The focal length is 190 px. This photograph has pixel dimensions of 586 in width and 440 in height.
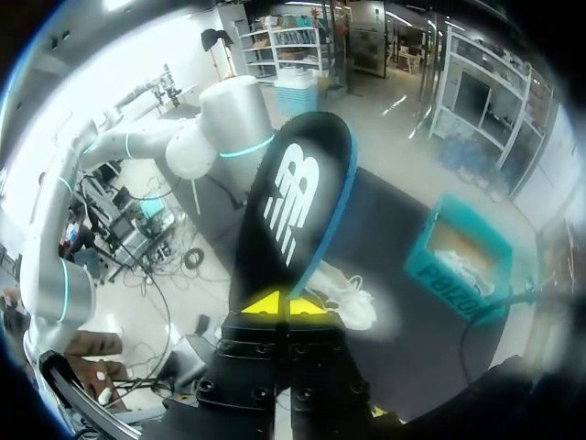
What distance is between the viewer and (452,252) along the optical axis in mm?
450

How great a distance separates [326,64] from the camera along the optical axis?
2578 millimetres

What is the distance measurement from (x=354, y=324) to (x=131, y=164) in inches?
178.96

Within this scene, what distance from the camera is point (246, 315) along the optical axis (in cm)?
8.4

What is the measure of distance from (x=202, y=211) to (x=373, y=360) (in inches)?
33.86

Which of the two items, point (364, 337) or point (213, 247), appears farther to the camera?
point (213, 247)

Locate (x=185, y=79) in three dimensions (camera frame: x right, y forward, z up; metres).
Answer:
(-2.275, 2.983, 3.186)

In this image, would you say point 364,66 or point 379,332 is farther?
point 364,66

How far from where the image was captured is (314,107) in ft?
8.184

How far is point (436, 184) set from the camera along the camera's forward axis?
162.4 cm

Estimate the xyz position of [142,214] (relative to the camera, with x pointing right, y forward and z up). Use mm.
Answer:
(-1608, 1708, 91)

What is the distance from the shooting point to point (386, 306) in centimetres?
49.1

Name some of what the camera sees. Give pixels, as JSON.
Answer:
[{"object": "insole", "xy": [288, 215]}]

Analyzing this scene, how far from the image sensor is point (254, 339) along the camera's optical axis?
7.3 cm

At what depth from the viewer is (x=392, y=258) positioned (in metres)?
0.568

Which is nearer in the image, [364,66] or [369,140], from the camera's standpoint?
[369,140]

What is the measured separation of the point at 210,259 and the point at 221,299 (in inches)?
14.27

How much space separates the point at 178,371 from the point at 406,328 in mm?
1202
